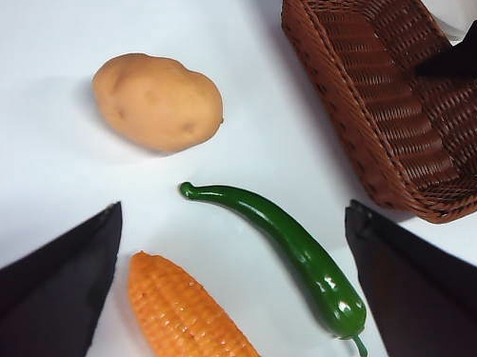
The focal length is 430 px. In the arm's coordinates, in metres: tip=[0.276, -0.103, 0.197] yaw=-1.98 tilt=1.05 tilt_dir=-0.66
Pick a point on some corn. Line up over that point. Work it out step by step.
Corn: at (185, 314)
Going straight down, the gripper lands at: (137, 318)
Error right in the image ≈ 0.022 m
Error up in the image ≈ 0.001 m
Image right, in the arm's axes = (cos(yaw), sin(yaw)) = (cos(-1.98), sin(-1.98)) = (-0.398, -0.917)
Image up, in the arm's axes = (-sin(yaw), cos(yaw)) = (0.917, -0.398)
Move = error right × image right + error up × image up = 0.022 × (-0.398, -0.917) + 0.001 × (0.917, -0.398) = (-0.008, -0.021) m
Target = tip + move = (0.276, -0.103) + (-0.008, -0.021) = (0.268, -0.124) m
Length of the move = √((-0.008)² + (-0.021)²) = 0.022 m
Lined up already (within 0.02 m)? 0.022 ≥ 0.02, so no
